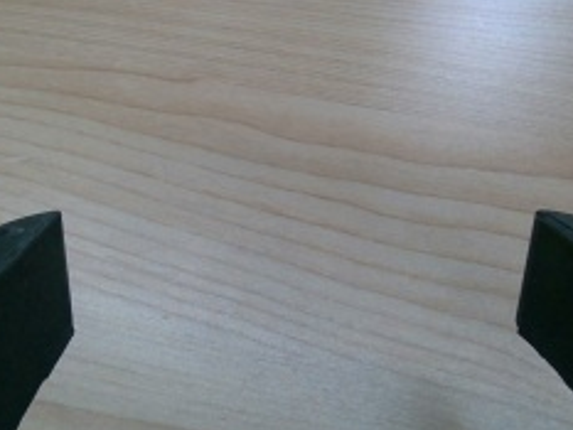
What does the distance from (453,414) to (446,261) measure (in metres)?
0.039

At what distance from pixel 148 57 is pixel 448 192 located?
0.116 meters

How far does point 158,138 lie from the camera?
17.3 centimetres

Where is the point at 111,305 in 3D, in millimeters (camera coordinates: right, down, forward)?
(-47, 24, 141)

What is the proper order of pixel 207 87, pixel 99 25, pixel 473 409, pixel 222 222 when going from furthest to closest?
pixel 99 25, pixel 207 87, pixel 222 222, pixel 473 409

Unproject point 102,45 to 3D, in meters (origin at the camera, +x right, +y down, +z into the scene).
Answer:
(-0.071, -0.065, 0.199)

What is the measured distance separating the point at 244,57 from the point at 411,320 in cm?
11.0

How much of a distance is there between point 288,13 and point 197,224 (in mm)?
99

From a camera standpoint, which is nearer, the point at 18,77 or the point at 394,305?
the point at 394,305

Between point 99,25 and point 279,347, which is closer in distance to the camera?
point 279,347

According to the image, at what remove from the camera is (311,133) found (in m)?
0.172

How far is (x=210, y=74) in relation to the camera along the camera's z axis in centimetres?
18.8

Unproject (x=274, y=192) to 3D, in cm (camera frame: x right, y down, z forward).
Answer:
(-0.4, -0.7, 16.0)

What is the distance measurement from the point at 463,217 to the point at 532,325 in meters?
0.062

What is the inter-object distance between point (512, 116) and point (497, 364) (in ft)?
0.270

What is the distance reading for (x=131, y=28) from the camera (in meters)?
0.203

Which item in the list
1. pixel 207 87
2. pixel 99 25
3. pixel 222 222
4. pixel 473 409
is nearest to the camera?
pixel 473 409

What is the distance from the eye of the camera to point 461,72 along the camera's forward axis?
186 millimetres

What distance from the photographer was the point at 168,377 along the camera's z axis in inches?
5.15

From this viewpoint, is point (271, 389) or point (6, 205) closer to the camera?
point (271, 389)

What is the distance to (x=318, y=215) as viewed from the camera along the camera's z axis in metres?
0.156

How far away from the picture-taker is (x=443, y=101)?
17.9cm

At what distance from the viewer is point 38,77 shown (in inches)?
7.48
